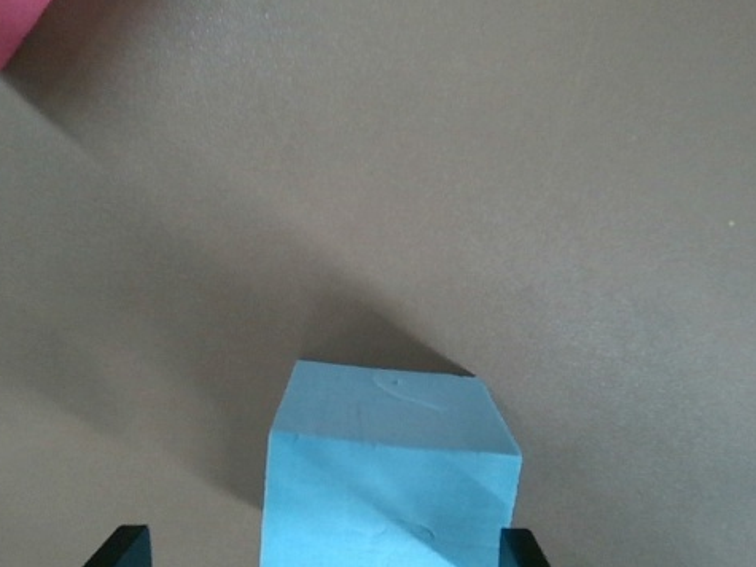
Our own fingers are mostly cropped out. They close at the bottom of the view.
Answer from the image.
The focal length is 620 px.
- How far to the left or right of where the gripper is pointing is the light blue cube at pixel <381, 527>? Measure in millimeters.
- 15 mm right
